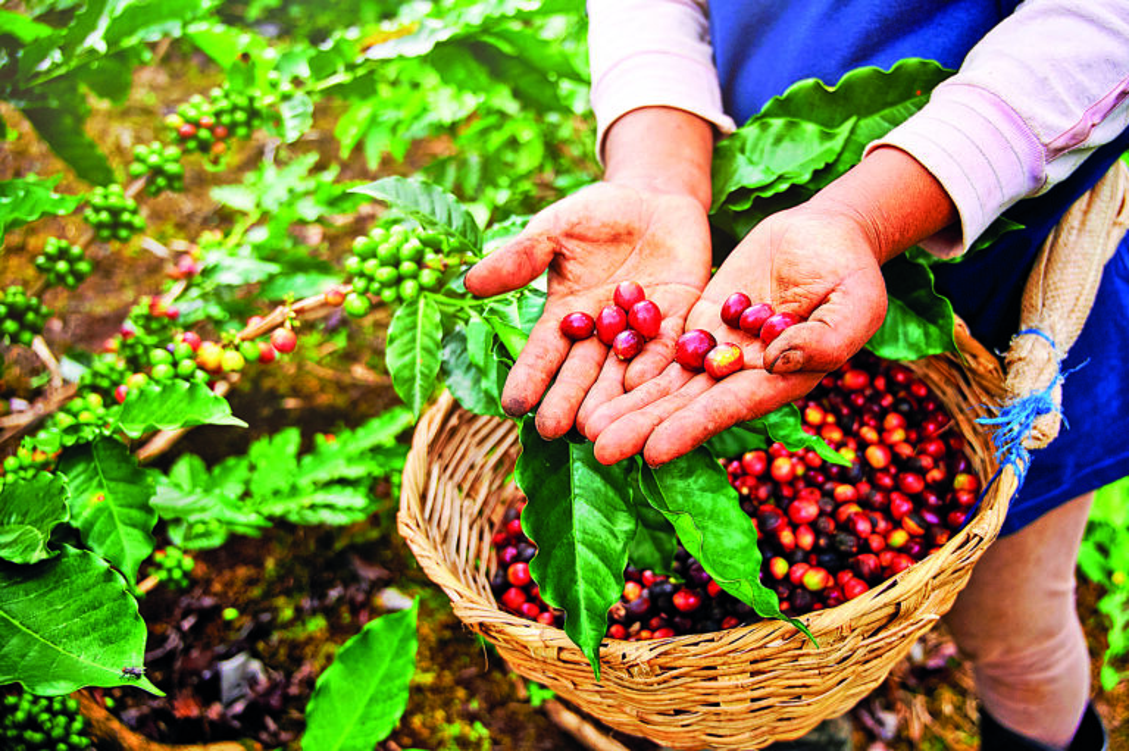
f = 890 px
- sensor-to-cuff of sleeve at (970,157) distance: 41 cm
- viewer distance to the green leaf at (575,531): 40 cm
- range to the rope tied to basket at (1025,418): 45 cm
- viewer distance to the surface at (272,610): 66 cm
- distance camera to the surface at (932,494): 53 cm
